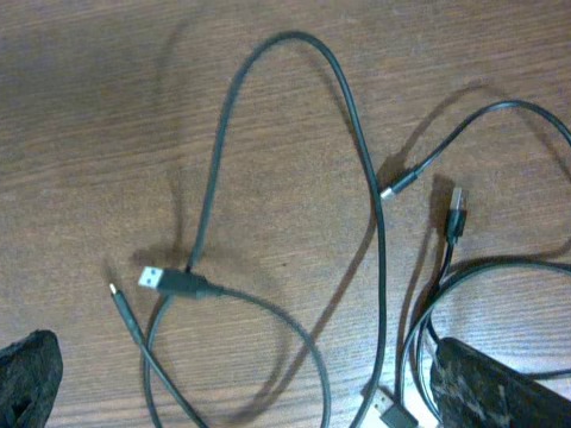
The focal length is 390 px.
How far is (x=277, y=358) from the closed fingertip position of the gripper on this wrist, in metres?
0.15

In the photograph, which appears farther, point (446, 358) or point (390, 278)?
point (390, 278)

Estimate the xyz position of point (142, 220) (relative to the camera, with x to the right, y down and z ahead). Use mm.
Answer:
(-90, 4, 236)

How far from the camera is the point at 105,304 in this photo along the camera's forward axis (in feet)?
0.76

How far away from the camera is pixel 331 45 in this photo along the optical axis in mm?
244

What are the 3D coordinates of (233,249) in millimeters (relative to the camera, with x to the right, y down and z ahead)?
(-33, 22, 238)

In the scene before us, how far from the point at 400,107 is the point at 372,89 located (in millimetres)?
20

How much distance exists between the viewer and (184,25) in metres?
0.24

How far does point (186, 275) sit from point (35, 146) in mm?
130

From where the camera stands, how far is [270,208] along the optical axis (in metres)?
0.24

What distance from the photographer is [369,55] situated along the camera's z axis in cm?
24.6

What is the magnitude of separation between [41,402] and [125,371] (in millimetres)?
168

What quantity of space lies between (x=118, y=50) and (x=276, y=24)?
0.10 m

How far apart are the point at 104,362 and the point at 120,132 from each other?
14.5cm

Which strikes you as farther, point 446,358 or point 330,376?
point 330,376

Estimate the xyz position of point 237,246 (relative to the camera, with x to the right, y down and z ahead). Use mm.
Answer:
(-30, 20, 238)

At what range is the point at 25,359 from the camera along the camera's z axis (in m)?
0.07

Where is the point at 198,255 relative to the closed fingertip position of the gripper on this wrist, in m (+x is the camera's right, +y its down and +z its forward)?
(-0.045, -0.009, 0.141)

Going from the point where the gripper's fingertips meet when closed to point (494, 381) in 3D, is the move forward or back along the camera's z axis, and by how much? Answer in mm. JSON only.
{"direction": "back", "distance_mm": 18}

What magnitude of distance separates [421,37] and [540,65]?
0.07m

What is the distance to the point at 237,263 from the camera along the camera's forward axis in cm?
23.8

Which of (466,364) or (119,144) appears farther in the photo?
(119,144)

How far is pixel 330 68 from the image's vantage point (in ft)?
0.80

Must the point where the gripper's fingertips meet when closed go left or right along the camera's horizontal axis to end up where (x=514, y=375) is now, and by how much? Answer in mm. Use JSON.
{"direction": "right", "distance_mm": 52}

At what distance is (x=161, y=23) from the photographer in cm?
23.9
